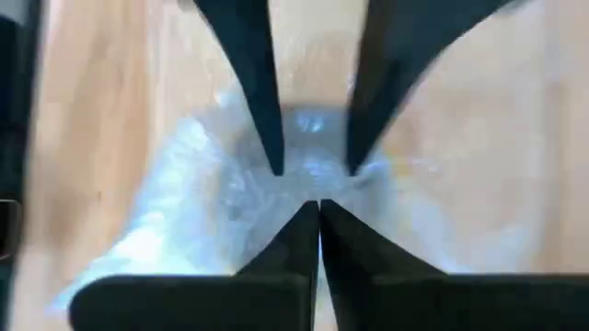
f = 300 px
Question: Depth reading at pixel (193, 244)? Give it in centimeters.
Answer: approximately 24.1 cm

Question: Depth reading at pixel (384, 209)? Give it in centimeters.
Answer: approximately 24.6 cm

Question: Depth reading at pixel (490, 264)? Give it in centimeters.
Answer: approximately 24.2 cm

